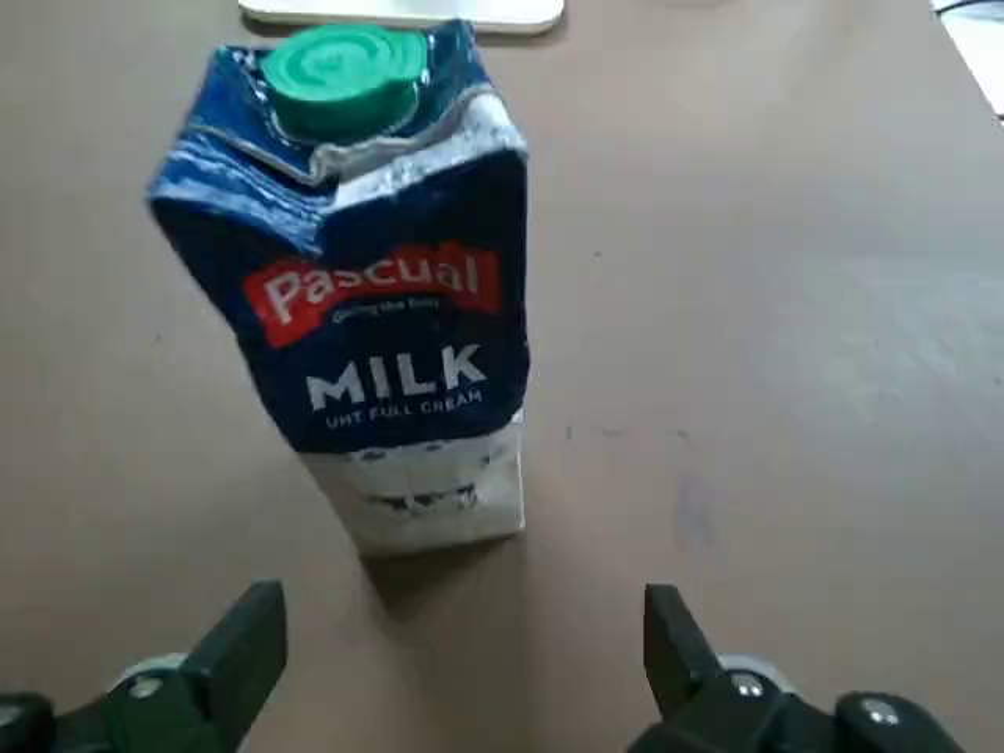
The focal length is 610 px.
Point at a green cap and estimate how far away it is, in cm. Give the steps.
Position in the image: (339, 79)
Edges: (267, 83), (414, 83)
Apparent size = 414 - 267 = 147 px
Real size ≈ 3.1 cm
Depth = focal length * real size / apparent size = 610 * 3.1 / 147 = 12.9 cm
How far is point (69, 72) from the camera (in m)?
0.43
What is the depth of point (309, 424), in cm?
16.1
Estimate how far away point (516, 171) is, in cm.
10.4
